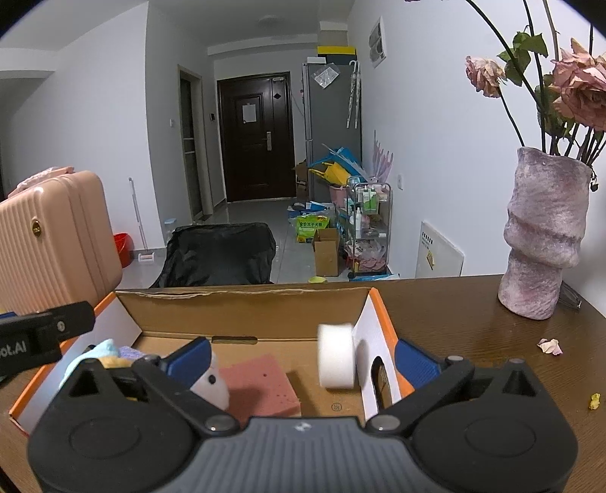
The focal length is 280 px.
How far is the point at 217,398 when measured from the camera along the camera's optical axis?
7.11 inches

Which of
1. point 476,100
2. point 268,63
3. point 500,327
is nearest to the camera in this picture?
point 500,327

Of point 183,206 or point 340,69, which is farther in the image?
point 183,206

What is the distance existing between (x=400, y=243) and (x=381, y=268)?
0.35 m

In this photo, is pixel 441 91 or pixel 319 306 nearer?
pixel 319 306

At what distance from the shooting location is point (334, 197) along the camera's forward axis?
8.359 feet

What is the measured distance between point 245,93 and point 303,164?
60.53 inches

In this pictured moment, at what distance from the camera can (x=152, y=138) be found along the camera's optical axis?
7.153ft

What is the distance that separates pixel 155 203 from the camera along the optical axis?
237.2 cm

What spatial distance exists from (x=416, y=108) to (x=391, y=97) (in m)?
0.45

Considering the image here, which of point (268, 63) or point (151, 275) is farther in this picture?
point (268, 63)

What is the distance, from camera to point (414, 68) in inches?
42.30

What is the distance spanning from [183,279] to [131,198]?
179.7 centimetres

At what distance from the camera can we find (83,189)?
0.32 m

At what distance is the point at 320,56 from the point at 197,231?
8.019 feet

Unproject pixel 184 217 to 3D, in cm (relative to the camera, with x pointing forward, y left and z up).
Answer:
(308.1, 141.4, 66.2)

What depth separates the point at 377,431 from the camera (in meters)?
0.05

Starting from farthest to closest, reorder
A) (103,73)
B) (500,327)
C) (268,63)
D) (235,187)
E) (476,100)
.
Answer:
(235,187)
(268,63)
(103,73)
(476,100)
(500,327)

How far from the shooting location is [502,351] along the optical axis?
0.28 m

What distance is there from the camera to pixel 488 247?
76.2 cm

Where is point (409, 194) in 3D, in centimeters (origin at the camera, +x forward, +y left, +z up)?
(144.8, -58.8, 44.0)

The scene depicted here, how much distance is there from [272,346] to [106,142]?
2885 mm

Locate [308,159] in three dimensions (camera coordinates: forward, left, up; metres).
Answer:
(2.652, -0.048, 1.138)
